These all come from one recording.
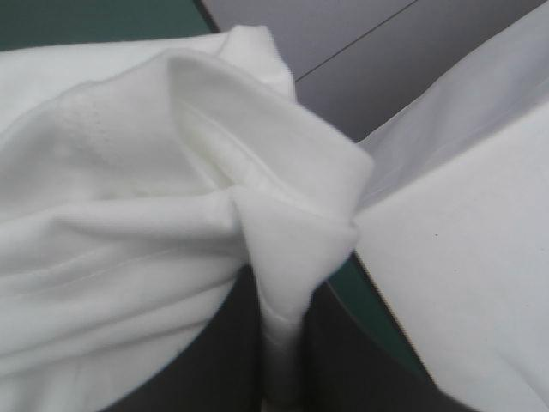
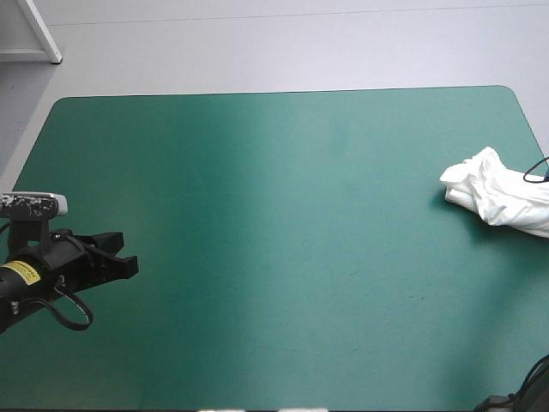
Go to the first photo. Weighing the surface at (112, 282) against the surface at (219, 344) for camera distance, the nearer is the surface at (219, 344).
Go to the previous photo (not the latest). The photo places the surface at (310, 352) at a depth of 80 millimetres.
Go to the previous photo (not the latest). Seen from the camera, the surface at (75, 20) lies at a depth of 159 millimetres.
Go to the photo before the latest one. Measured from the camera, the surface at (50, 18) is 159 millimetres away.
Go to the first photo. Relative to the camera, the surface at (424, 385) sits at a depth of 66 millimetres.
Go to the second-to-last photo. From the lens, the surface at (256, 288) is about 102 millimetres away.
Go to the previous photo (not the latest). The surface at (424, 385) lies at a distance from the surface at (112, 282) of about 88 millimetres.
